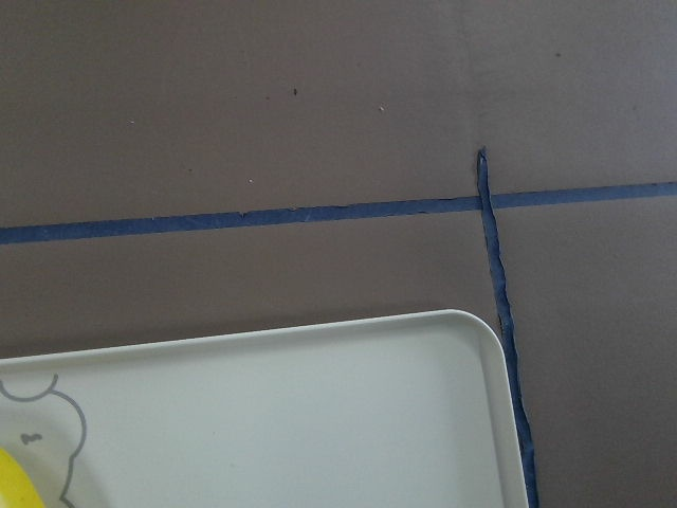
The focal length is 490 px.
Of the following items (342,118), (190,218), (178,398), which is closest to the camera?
(178,398)

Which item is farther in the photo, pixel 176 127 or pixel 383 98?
pixel 383 98

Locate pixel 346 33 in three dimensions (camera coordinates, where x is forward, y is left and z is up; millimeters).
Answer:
(347, -5, 158)

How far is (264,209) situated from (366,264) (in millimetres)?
75

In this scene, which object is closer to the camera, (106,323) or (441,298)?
(106,323)

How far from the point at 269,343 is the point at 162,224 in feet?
0.32

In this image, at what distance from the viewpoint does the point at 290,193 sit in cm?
32.1

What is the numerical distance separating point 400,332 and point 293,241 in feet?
0.29

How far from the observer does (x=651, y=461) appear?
1.082 ft

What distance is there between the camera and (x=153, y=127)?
0.31 meters

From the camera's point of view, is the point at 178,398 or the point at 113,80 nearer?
the point at 178,398

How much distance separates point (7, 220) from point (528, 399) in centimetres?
34.2

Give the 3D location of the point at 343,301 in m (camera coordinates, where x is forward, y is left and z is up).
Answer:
(0.314, -0.003, -0.028)

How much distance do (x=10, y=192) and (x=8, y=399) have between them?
121mm

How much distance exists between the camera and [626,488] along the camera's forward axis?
32.4 cm

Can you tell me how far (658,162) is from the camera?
37.1 centimetres

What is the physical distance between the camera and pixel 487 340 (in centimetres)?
31.6

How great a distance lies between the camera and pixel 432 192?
1.106 ft

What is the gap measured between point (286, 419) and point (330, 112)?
20.1cm

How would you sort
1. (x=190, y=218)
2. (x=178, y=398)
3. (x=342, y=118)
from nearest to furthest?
(x=178, y=398), (x=190, y=218), (x=342, y=118)

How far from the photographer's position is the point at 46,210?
294 mm

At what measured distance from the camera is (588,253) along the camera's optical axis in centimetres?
34.8

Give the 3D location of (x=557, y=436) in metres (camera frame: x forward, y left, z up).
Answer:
(0.322, -0.144, -0.118)
